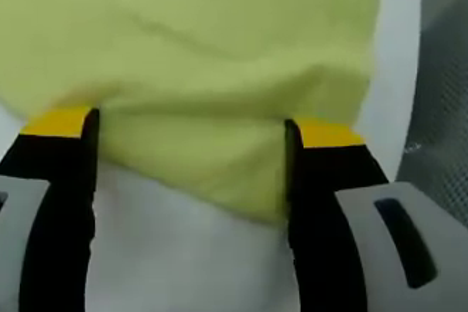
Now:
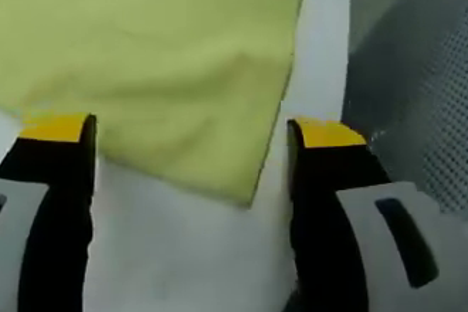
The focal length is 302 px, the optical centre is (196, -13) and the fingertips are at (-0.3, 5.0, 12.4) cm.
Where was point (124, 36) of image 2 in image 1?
[174, 43]
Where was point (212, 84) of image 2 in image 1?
[276, 108]
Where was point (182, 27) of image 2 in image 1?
[245, 38]
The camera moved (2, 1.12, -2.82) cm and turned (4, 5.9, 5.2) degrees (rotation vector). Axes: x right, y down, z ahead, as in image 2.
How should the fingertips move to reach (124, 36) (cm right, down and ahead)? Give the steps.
In image 1: (174, 43)
Lens distortion: small
Without the rotation = (174, 43) rotated by (-4, -5.9, -5.2) degrees = (148, 69)
Shift in y = 69 − 36 = 33 px
Pixels from centre = 69 − (-13) = 82 px
Depth = (focal length × move down − pixels from centre × move ahead) / shift = (302 × 1.12 − 82 × (-2.82)) / 33 = (338.24 − (-231.24)) / 33 = 569.48 / 33 = 17.3 cm
Right of the camera = (x − centre x) × depth / focal length = (124 − 196) × 17.3 / 302 = -4.1 cm
Down from the camera = (y − centre y) × depth / focal length = (36 − (-13)) × 17.3 / 302 = 2.8 cm
Offset = (right, down, depth) − fingertips = (-4.1, 2.8, 17.3) − (-0.3, 5.0, 12.4) = (-3.8, -2.2, 4.9) cm
Between the fingers? no
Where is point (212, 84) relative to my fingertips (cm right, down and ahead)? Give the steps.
In image 1: (276, 108)
Lens distortion: too large to triangulate
Depth by eye ≈ 15.2 cm
Right of the camera ≈ 0.8 cm
Down from the camera ≈ 5.1 cm
Offset = (right, down, depth) − fingertips = (0.8, 5.1, 15.2) − (-0.3, 5.0, 12.4) = (1.1, 0.1, 2.8) cm
Between the fingers? no
